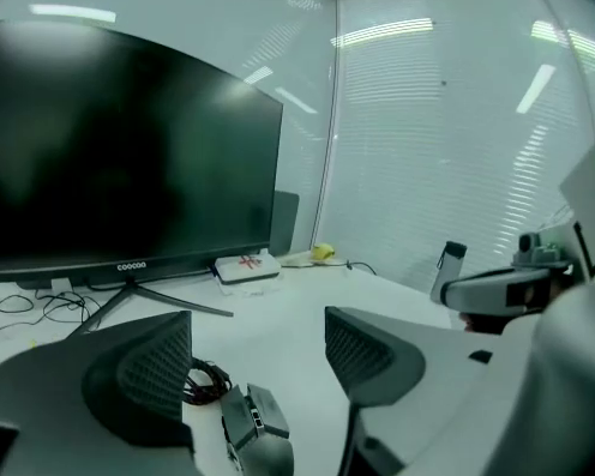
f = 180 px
What's the as-the-crow-flies distance from pixel 316,229 to pixel 222,354?
A: 192 inches B: 54 inches C: 102 inches D: 29 inches
D
Could you estimate how far pixel 377,112 is from the camera?
A: 16 inches B: 77 inches C: 45 inches D: 27 inches
D
Does the camera see pixel 230,149 from a shorter distance than pixel 222,354?
A: No B: Yes
A
Please report the distance between the lens and pixel 202,188.
A: 11 inches B: 26 inches C: 17 inches D: 7 inches
A
